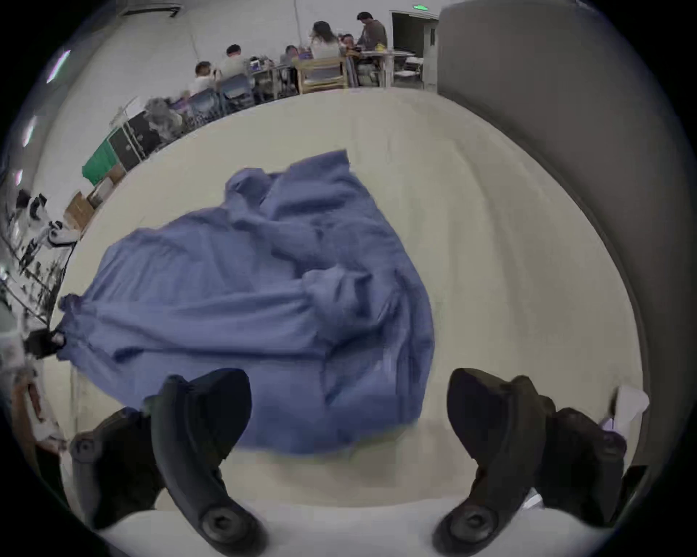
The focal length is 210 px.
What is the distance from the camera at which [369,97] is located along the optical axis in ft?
1.389
